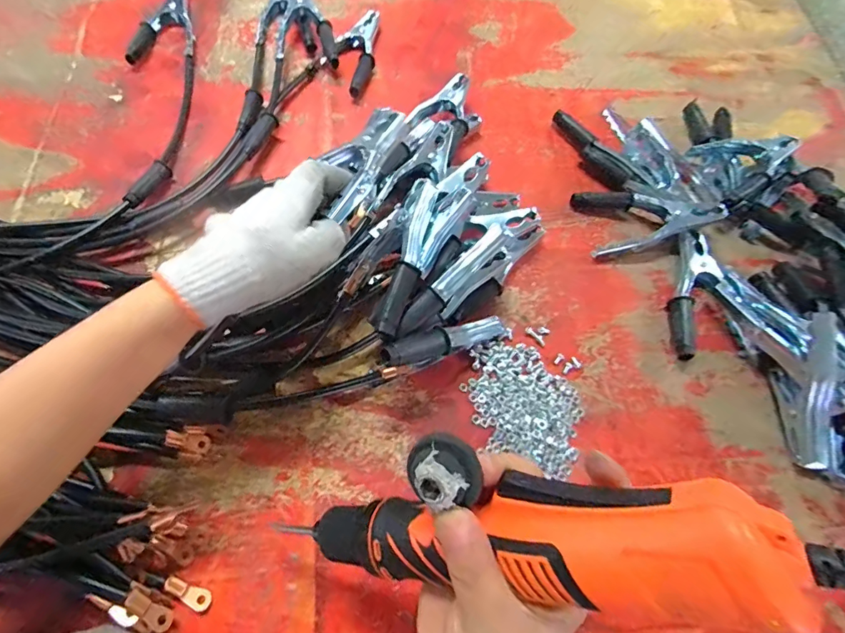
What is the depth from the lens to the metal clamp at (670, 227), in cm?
48.2
